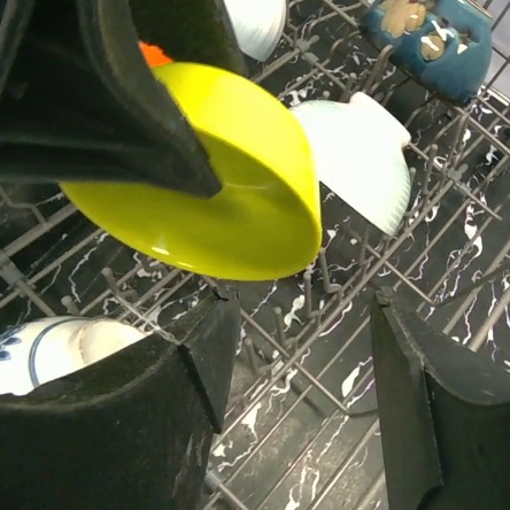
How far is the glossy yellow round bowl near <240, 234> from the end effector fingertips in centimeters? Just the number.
10.8
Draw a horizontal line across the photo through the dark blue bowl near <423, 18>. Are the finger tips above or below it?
below
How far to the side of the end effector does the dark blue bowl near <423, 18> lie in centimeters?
right: 8.5
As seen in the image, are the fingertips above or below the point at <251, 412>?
above
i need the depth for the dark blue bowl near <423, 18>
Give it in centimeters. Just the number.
38.3
